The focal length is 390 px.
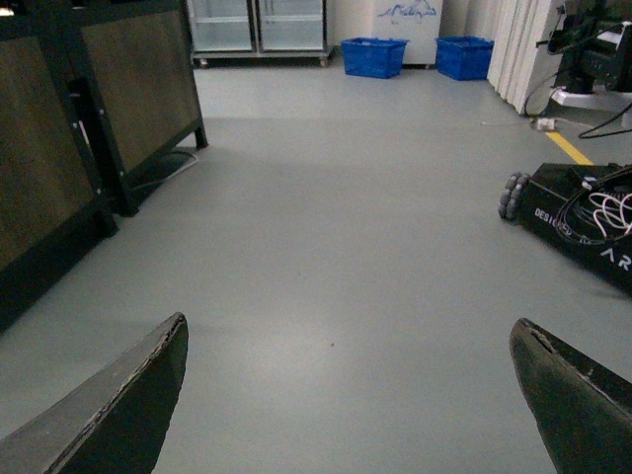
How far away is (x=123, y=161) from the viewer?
1.298 m

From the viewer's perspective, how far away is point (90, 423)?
0.063m

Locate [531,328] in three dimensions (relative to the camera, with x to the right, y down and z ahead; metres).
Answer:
(0.051, 0.020, 0.092)

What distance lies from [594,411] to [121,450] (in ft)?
0.288

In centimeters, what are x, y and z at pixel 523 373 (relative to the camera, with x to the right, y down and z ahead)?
(5.0, 3.2, 9.5)

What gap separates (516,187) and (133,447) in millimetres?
1266

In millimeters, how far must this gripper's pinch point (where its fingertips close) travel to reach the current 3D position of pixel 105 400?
55

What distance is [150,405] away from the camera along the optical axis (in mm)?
80

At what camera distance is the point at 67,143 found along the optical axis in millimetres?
1056

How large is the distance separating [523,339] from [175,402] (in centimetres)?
8.4

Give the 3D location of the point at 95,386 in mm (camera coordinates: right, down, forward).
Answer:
(-40, 26, 71)

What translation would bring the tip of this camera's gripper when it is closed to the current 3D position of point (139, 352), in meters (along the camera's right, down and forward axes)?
(-0.044, 0.000, -0.020)

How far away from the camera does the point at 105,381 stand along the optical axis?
0.072 m

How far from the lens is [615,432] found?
68mm

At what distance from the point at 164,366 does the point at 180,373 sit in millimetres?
11

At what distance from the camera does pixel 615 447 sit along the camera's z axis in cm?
6.9

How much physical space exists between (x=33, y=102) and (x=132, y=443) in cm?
115.1

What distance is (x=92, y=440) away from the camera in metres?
0.063

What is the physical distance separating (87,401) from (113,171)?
4.443 feet

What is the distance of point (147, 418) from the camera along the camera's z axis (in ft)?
0.259
